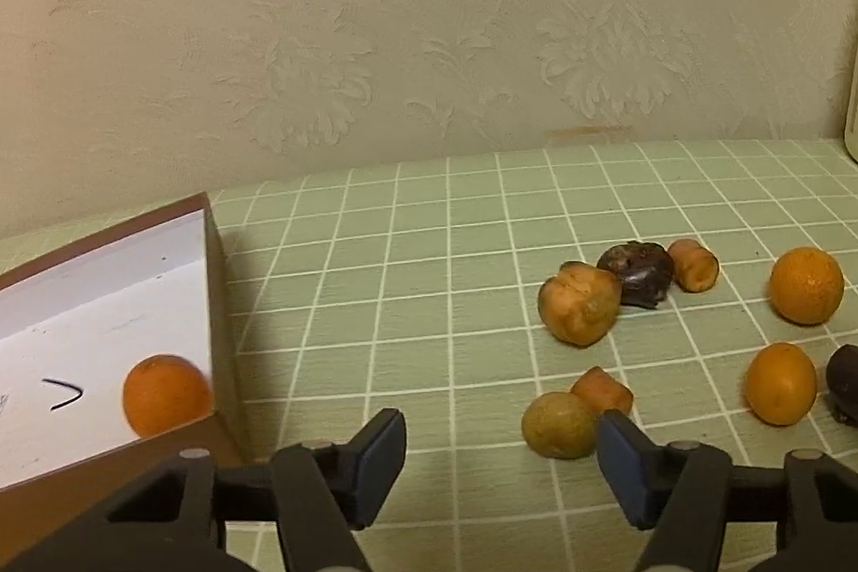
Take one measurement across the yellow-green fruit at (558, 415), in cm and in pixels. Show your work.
Actual span ~ 2.4 cm
Endpoints: (558, 391), (558, 458)
Span in the image = 458 - 391 = 67 px
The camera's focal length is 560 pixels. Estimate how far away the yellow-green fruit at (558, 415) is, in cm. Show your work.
Distance from the camera = focal length * actual span / span in the image = 560 * 2.4 / 67 = 20.1 cm
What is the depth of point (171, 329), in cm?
27.5
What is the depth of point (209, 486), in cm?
7.8
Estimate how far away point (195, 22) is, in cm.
35.7
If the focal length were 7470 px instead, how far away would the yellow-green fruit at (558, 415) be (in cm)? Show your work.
Distance from the camera = focal length * actual span / span in the image = 7470 * 2.4 / 67 = 267.6 cm
